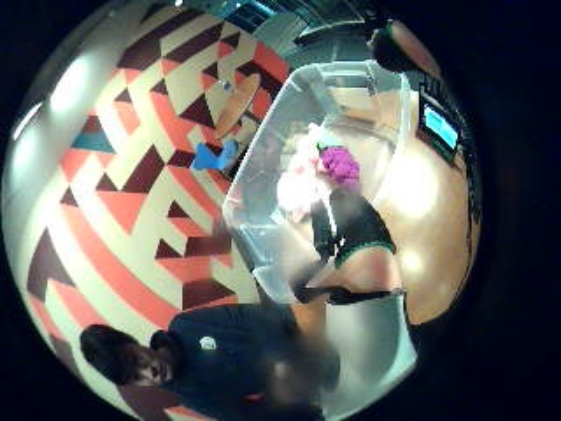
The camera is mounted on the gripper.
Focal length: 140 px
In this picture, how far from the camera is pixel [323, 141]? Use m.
0.333 m.

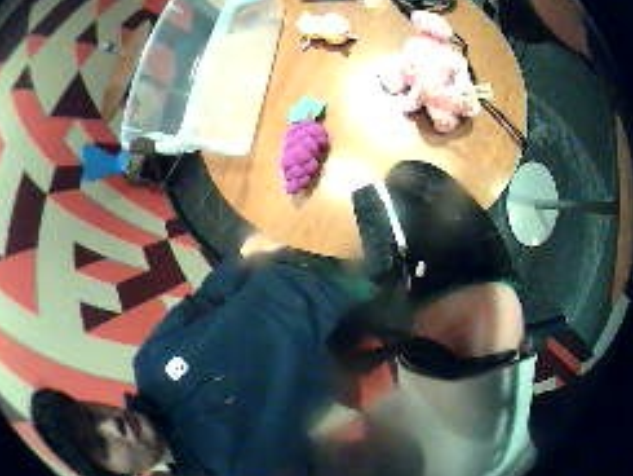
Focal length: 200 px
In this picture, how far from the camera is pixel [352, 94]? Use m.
0.286 m.

